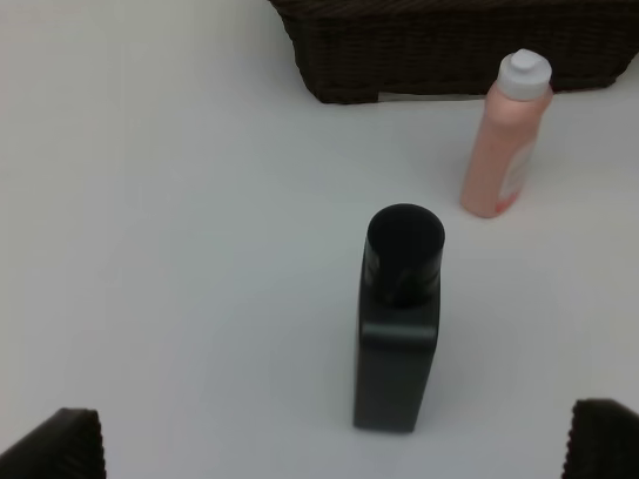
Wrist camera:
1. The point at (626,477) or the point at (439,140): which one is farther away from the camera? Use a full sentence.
Of the point at (626,477) and the point at (439,140), the one farther from the camera is the point at (439,140).
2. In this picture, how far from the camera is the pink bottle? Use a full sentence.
The distance between the lens and the pink bottle is 40.4 cm.
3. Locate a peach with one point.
I don't see any peach in this image.
